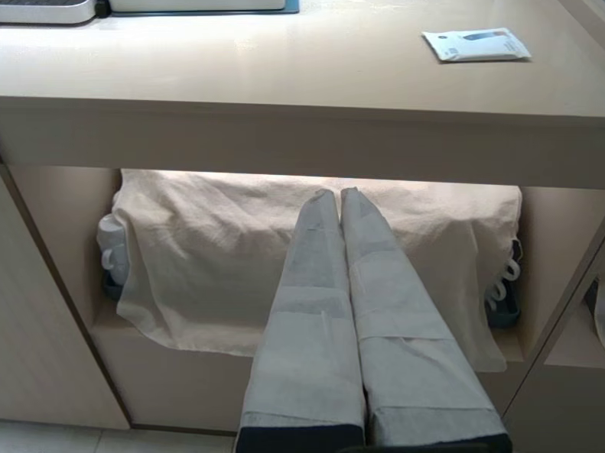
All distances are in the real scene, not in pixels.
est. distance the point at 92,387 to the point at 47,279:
13.7 inches
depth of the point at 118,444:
46.9 inches
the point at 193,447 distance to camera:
46.6 inches
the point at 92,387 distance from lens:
41.5 inches
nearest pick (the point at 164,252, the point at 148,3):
the point at 148,3
